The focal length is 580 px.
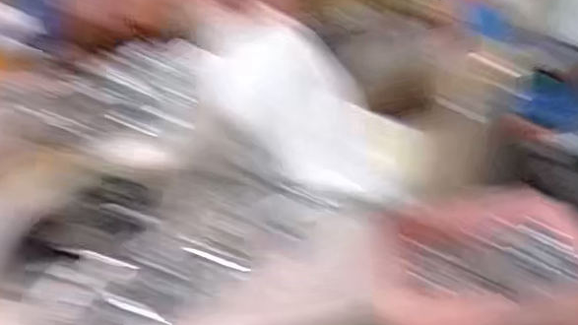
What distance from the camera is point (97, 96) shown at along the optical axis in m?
0.91

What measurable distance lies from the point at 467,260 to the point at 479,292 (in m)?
0.04

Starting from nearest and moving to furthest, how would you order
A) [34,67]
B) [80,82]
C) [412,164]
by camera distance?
[412,164]
[80,82]
[34,67]

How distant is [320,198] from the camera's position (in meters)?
0.65

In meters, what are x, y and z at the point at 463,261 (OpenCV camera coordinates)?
(0.158, 0.090, 0.525)

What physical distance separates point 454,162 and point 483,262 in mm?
107

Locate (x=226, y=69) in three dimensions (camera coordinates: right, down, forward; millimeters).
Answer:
(-67, -101, 636)

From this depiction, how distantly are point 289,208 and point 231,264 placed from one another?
9.8cm

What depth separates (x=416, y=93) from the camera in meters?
0.58

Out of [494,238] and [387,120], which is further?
[387,120]

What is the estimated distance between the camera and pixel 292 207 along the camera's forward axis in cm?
64.4

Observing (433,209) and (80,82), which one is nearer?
(433,209)

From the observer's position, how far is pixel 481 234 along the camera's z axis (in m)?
0.54

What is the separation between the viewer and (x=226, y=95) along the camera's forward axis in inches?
25.43

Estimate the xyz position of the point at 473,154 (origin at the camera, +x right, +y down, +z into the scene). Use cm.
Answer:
(18.0, -0.8, 56.8)

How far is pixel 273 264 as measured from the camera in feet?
1.90

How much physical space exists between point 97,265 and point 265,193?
197 mm

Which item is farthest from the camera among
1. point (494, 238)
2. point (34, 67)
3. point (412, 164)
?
point (34, 67)

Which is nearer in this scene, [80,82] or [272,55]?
[272,55]

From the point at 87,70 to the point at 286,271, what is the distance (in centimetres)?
56.2

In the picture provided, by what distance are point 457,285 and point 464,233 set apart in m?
0.06

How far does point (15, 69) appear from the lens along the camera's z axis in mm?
1085

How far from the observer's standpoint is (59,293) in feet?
1.79
